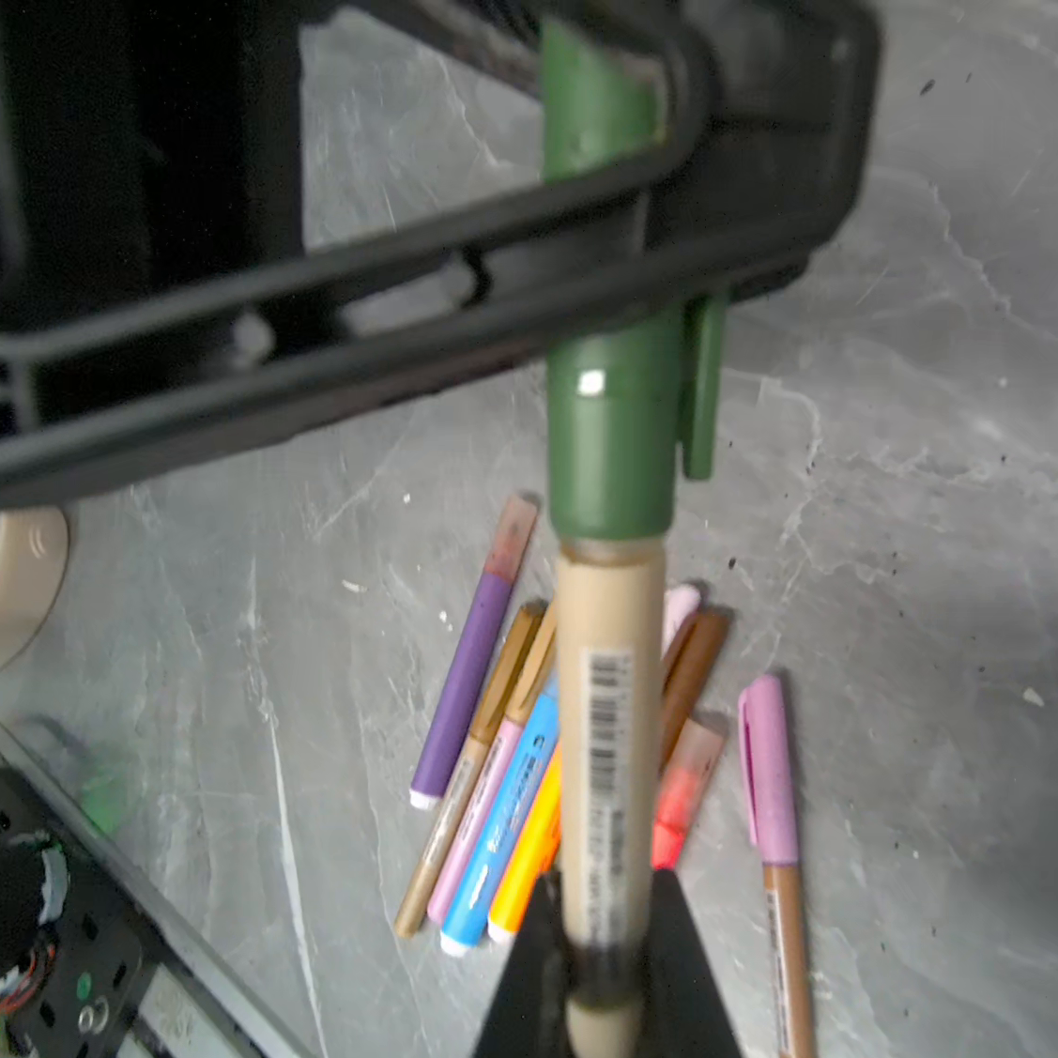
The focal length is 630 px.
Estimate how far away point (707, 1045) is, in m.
0.06
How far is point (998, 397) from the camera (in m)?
0.24
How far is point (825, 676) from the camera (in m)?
0.23
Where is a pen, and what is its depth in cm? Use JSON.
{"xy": [493, 706], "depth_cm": 26.6}
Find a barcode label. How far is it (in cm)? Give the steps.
Location: (605, 663)
Edge pixels: (605, 945), (608, 651)
Span in the image = √((608 − 605)² + (945 − 651)²) = 294 px
True span ≈ 3.7 cm
Distance from the camera = focal length × true span ÷ span in the image = 630 × 3.7 ÷ 294 = 7.9 cm
